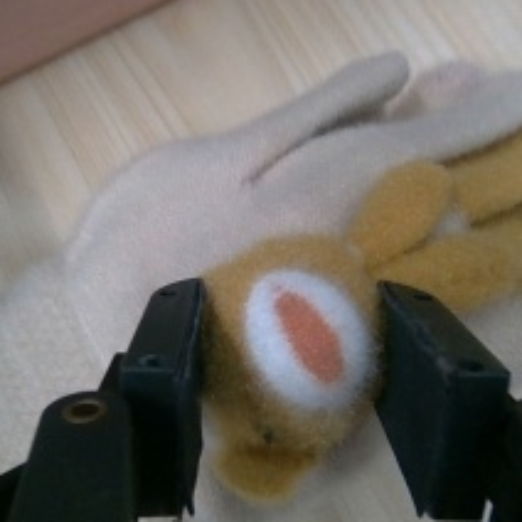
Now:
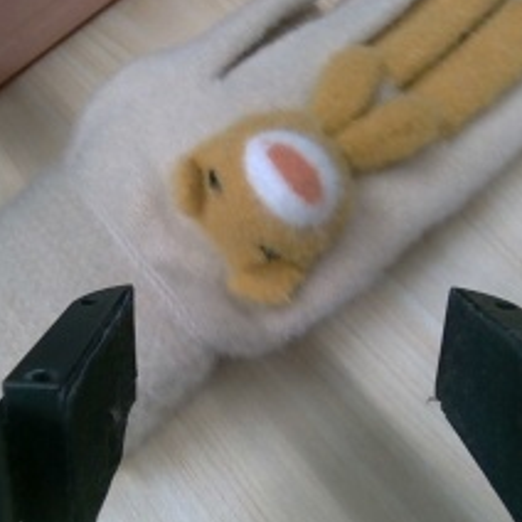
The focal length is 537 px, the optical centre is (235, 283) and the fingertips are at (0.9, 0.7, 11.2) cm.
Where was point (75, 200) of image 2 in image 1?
[69, 318]
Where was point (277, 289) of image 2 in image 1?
[271, 486]
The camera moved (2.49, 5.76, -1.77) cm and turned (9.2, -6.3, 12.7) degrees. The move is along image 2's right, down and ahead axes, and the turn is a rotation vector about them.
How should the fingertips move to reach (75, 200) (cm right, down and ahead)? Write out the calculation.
In image 1: (69, 318)
Lens distortion: small
Corrected for the turn = (69, 318) rotated by (-9.2, 6.3, -12.7) degrees = (149, 433)
Disparity in y = 433 − 200 = 233 px
Pixels from centre = 433 − 283 = 150 px
Depth = (focal length × move down − pixels from centre × move ahead) ÷ disparity = (537 × 5.76 − 150 × (-1.77)) ÷ 233 = (3093.12 − (-265.5)) ÷ 233 = 3358.62 ÷ 233 = 14.4 cm
Right of the camera = (x − centre x) × depth ÷ focal length = (75 − 235) × 14.4 ÷ 537 = -4.3 cm
Down from the camera = (y − centre y) × depth ÷ focal length = (200 − 283) × 14.4 ÷ 537 = -2.2 cm
From the fingertips = (right, down, depth) − fingertips = (-4.3, -2.2, 14.4) − (0.9, 0.7, 11.2) = (-5.2, -2.9, 3.2) cm
Between the fingers? no
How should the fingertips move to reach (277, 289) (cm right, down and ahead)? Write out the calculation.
In image 1: (271, 486)
Lens distortion: small
Corrected for the turn = (271, 486) rotated by (-9.2, 6.3, -12.7) degrees = (394, 575)
Disparity in y = 575 − 289 = 286 px
Pixels from centre = 575 − 283 = 292 px
Depth = (focal length × move down − pixels from centre × move ahead) ÷ disparity = (537 × 5.76 − 292 × (-1.77)) ÷ 286 = (3093.12 − (-516.84)) ÷ 286 = 3609.96 ÷ 286 = 12.6 cm
Right of the camera = (x − centre x) × depth ÷ focal length = (277 − 235) × 12.6 ÷ 537 = 1.0 cm
Down from the camera = (y − centre y) × depth ÷ focal length = (289 − 283) × 12.6 ÷ 537 = 0.1 cm
From the fingertips = (right, down, depth) − fingertips = (1.0, 0.1, 12.6) − (0.9, 0.7, 11.2) = (0.1, -0.6, 1.4) cm
Between the fingers? maybe
